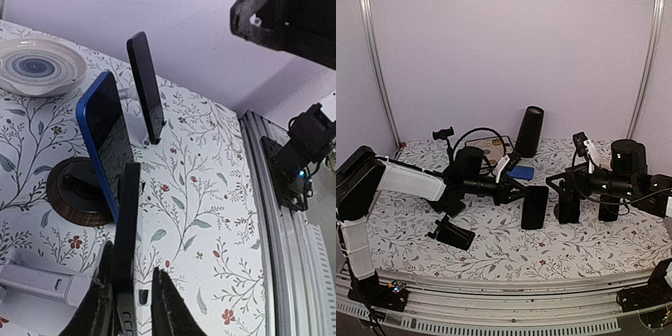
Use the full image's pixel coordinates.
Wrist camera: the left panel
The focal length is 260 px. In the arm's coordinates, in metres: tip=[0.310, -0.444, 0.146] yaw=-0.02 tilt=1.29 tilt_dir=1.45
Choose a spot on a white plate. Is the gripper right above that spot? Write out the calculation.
White plate: at (36, 63)
Going straight down, the gripper lands at: (79, 326)
Gap right in the image: about -0.140 m
Gap up in the image: about 0.385 m
Image right, in the arm's axes = (cos(yaw), sin(yaw)) = (cos(-0.02), sin(-0.02)) = (1.000, -0.020)
Image up, in the arm's axes = (-sin(yaw), cos(yaw)) = (0.020, 1.000)
Move = gap right * image right + gap up * image up = -0.140 * (1.000, -0.020) + 0.385 * (0.020, 1.000) = (-0.132, 0.388) m
New position = tip + move = (0.310, -0.444) + (-0.132, 0.388) = (0.178, -0.056) m
Length of the move = sqrt((-0.132)^2 + 0.388^2) = 0.410 m
Lined up (within 0.02 m)? 0.410 >= 0.02, so no
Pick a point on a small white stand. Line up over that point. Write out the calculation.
Small white stand: at (36, 283)
Going straight down, the gripper lands at: (79, 326)
Gap right in the image: about -0.040 m
Gap up in the image: about 0.019 m
Image right, in the arm's axes = (cos(yaw), sin(yaw)) = (cos(-0.02), sin(-0.02)) = (1.000, -0.020)
Image up, in the arm's axes = (-sin(yaw), cos(yaw)) = (0.020, 1.000)
Move = gap right * image right + gap up * image up = -0.040 * (1.000, -0.020) + 0.019 * (0.020, 1.000) = (-0.040, 0.020) m
New position = tip + move = (0.310, -0.444) + (-0.040, 0.020) = (0.270, -0.424) m
Length of the move = sqrt((-0.040)^2 + 0.020^2) = 0.045 m
Lined up before the move (within 0.02 m)? 0.045 >= 0.02, so no
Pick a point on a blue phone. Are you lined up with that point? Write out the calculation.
Blue phone: at (106, 150)
Going straight down, the gripper lands at: (79, 326)
Gap right in the image: about -0.007 m (measured in the arm's xy plane; from this camera angle, the point appears right of the landing spot)
Gap up in the image: about 0.121 m
Image right, in the arm's axes = (cos(yaw), sin(yaw)) = (cos(-0.02), sin(-0.02)) = (1.000, -0.020)
Image up, in the arm's axes = (-sin(yaw), cos(yaw)) = (0.020, 1.000)
Move = gap right * image right + gap up * image up = -0.007 * (1.000, -0.020) + 0.121 * (0.020, 1.000) = (-0.005, 0.121) m
New position = tip + move = (0.310, -0.444) + (-0.005, 0.121) = (0.305, -0.323) m
Length of the move = sqrt((-0.005)^2 + 0.121^2) = 0.121 m
Lined up (within 0.02 m)? 0.121 >= 0.02, so no
